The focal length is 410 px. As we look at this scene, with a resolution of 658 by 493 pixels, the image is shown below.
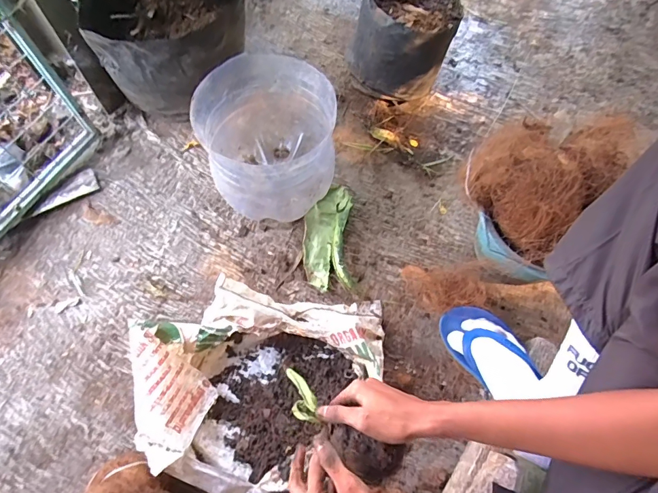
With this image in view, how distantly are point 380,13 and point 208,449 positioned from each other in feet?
2.88

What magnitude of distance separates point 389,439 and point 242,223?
55.9cm

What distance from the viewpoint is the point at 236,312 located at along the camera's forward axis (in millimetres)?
703

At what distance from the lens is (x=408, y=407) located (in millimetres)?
459

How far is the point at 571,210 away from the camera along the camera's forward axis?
2.171 ft

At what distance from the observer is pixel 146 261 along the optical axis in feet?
2.70

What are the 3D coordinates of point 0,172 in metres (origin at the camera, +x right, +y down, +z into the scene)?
(-0.687, -0.156, 0.854)

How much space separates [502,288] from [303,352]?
416mm

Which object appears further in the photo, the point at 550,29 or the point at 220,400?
the point at 550,29

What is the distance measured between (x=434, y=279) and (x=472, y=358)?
0.505 ft

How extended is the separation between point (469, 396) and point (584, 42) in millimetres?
975

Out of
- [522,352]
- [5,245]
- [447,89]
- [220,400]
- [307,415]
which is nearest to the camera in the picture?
[307,415]

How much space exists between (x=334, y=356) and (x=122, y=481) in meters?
0.37

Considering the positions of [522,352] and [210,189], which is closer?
[522,352]

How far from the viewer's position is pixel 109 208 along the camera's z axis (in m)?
0.86

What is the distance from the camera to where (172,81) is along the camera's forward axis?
2.601 ft

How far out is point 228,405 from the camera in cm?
71.7

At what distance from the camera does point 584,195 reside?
2.192 ft

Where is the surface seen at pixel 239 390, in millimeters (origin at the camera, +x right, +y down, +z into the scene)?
(-160, 258, 729)

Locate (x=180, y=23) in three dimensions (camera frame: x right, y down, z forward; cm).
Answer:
(-29.8, -44.8, 81.9)

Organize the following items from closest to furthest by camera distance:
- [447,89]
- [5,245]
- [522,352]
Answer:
1. [522,352]
2. [5,245]
3. [447,89]

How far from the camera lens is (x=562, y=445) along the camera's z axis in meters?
0.39

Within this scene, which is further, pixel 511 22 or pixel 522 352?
pixel 511 22
